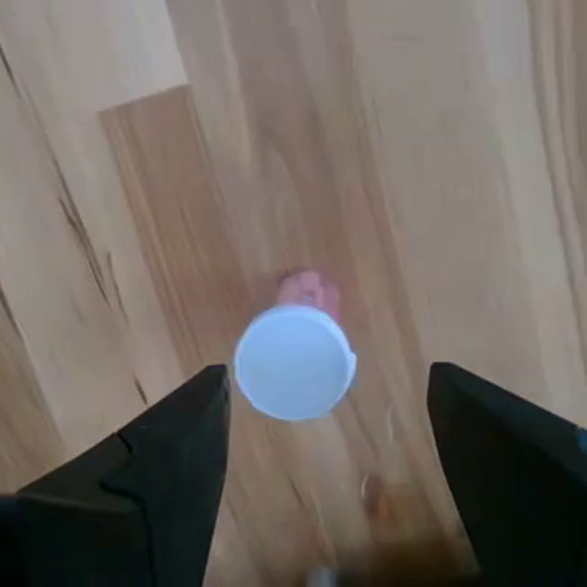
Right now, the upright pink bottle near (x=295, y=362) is 12 millimeters from the gripper tips.
